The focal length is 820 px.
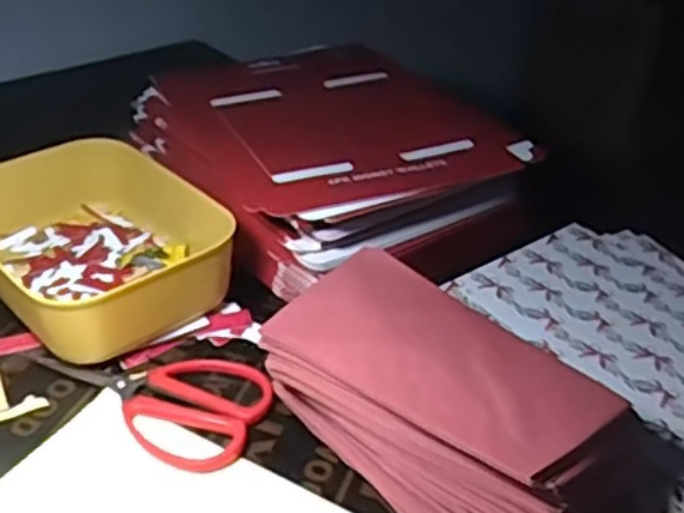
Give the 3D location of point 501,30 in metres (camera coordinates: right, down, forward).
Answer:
(0.138, -0.196, 0.713)

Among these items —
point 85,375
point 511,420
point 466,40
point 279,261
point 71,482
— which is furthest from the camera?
point 466,40

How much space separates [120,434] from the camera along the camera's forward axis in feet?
1.529

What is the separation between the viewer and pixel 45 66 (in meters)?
0.906

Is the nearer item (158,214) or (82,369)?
(82,369)

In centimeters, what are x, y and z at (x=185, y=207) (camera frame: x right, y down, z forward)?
(-10.9, -3.4, 57.6)

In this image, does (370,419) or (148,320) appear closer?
(370,419)

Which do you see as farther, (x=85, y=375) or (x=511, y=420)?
(x=85, y=375)

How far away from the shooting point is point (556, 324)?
0.537 meters

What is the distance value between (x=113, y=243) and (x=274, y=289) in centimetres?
12.3

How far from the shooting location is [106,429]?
18.45 inches

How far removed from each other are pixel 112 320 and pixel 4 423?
8.2 cm

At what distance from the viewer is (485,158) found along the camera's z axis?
599mm

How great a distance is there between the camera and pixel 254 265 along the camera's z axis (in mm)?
600

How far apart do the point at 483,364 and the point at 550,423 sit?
5.1cm

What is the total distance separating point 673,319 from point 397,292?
8.11 inches

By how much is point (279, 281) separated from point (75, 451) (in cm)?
18.3

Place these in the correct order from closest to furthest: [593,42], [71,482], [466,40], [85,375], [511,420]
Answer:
[511,420] → [71,482] → [85,375] → [593,42] → [466,40]

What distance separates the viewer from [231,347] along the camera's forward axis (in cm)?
52.8

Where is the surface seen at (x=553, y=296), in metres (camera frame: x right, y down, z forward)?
(0.145, 0.027, 0.562)

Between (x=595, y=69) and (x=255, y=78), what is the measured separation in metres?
0.279

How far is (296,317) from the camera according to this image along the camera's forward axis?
448 mm

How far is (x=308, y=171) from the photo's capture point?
0.562 meters
